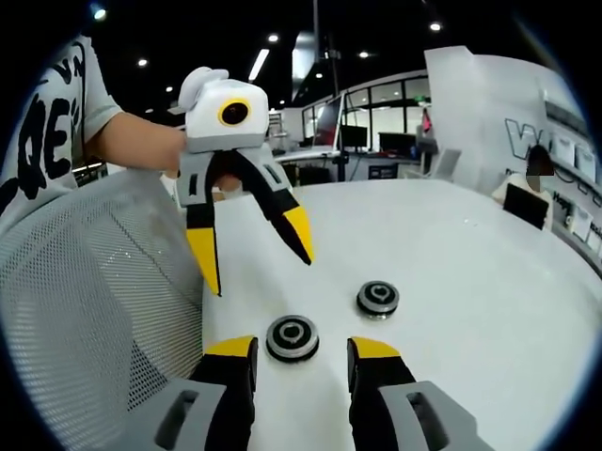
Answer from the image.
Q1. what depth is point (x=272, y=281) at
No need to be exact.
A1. Roughly 0.24 meters.

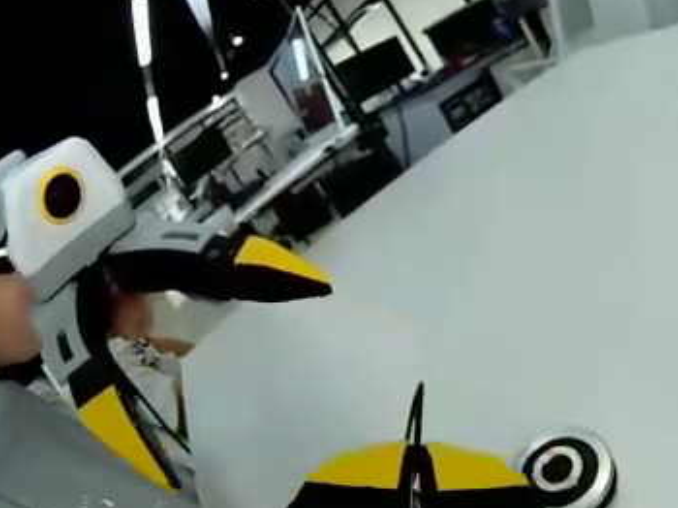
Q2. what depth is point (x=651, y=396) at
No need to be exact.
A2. Roughly 0.13 meters.

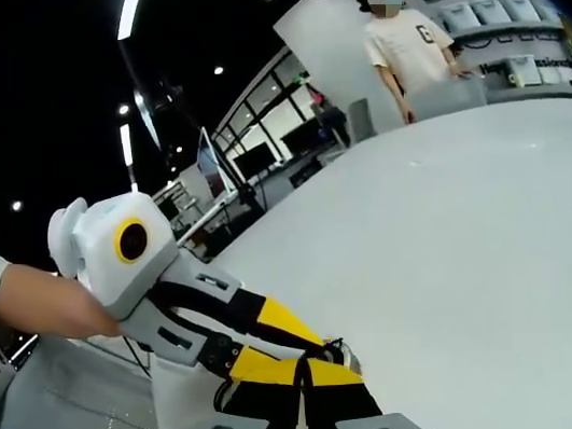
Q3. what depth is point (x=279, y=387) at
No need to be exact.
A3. Roughly 0.07 meters.

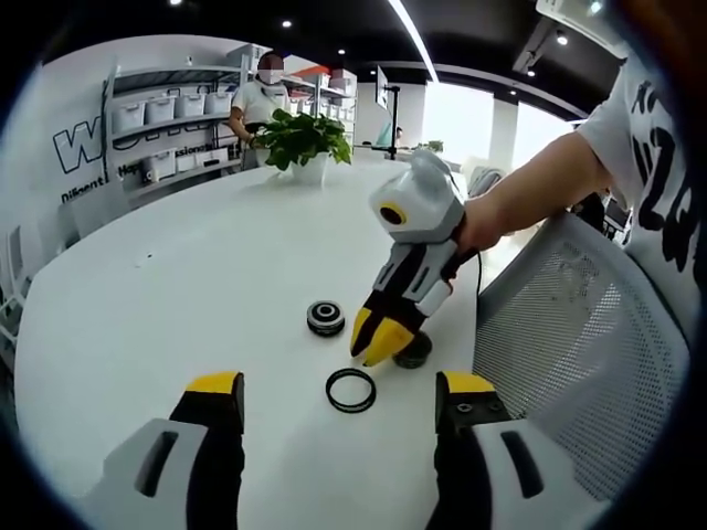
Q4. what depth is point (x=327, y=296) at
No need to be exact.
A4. Roughly 0.31 meters.

